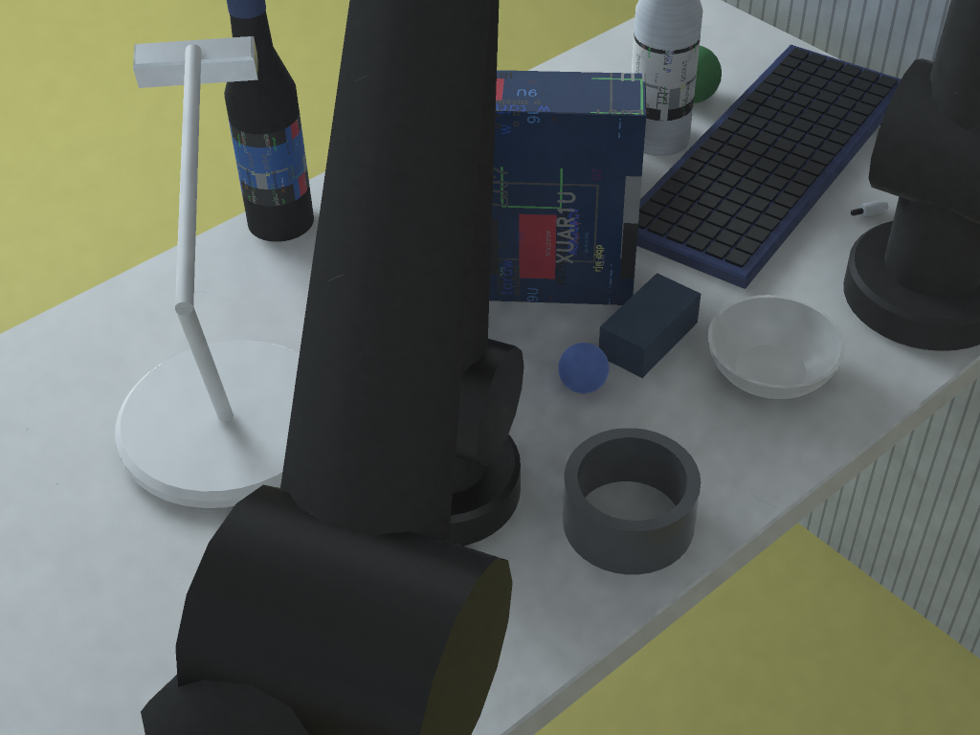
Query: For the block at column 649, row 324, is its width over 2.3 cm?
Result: yes
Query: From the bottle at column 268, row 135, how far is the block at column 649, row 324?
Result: about 35.4 cm
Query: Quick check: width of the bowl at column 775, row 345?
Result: about 10.4 cm
